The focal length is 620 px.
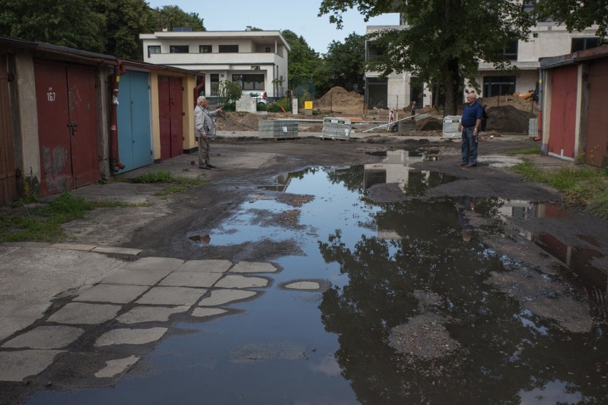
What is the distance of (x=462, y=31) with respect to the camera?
96.7 ft

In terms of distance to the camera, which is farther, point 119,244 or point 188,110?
point 188,110

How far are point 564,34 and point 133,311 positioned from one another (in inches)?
2129

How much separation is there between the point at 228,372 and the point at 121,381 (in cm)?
73

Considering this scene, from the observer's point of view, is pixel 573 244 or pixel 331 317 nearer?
pixel 331 317

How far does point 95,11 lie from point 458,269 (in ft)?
200

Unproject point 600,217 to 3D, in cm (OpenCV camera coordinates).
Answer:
(468, 24, 978)

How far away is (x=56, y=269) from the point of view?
273 inches

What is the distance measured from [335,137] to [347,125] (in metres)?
0.74

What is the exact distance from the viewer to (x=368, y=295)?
239 inches

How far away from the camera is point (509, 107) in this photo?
1286 inches

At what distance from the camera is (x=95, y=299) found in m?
6.01

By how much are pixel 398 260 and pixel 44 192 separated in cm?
702

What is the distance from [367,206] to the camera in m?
11.0

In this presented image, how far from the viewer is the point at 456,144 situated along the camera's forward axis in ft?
82.4

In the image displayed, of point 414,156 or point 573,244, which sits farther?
point 414,156

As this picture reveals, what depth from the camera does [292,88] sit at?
79000 mm

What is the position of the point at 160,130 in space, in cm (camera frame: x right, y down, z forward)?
(-414, -210, 1794)

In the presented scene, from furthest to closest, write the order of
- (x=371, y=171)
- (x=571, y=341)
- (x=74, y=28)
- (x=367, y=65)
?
1. (x=74, y=28)
2. (x=367, y=65)
3. (x=371, y=171)
4. (x=571, y=341)

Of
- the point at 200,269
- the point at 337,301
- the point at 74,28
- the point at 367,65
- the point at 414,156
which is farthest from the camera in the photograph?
the point at 74,28

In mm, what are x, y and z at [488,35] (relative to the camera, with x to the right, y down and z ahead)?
(8895, -8069, 29875)

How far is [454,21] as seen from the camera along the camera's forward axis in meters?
30.0

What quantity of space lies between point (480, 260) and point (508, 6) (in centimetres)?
2593
